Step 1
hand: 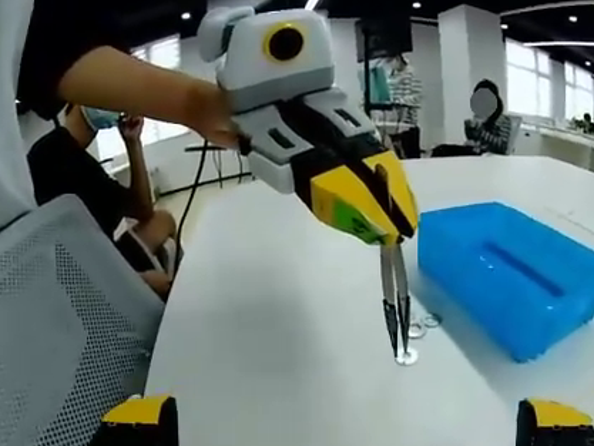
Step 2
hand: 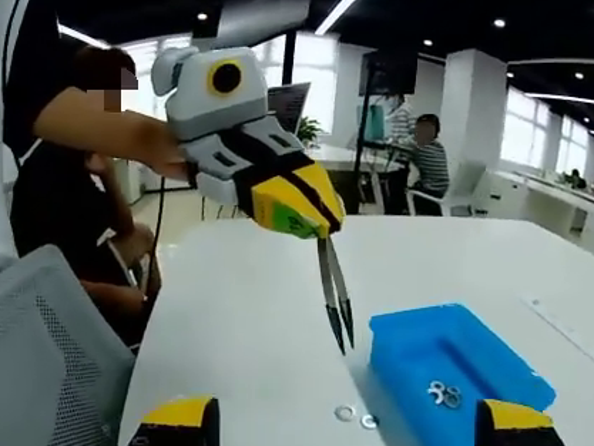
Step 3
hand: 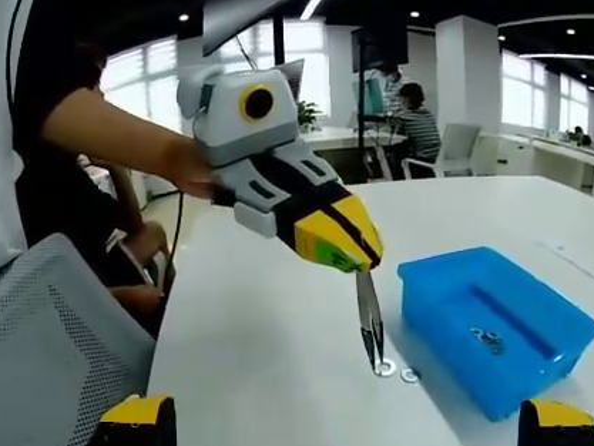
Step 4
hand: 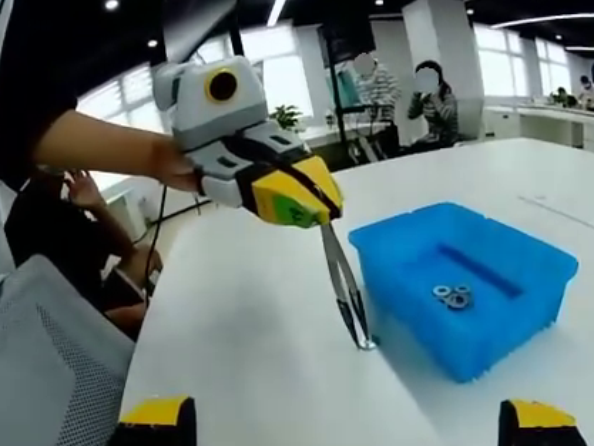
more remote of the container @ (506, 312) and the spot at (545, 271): the spot at (545, 271)
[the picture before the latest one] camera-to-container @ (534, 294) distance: 21.2 cm
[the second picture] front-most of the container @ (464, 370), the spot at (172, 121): the spot at (172, 121)
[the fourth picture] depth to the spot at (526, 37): 388.4 cm
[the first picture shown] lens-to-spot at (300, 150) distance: 16.2 cm
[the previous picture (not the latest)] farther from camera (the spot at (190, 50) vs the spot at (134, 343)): the spot at (190, 50)
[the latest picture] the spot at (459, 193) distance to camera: 45.2 cm
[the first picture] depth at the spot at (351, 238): 36.1 cm
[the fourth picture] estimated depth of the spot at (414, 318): 18.9 cm
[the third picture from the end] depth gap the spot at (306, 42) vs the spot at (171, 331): 365.0 cm
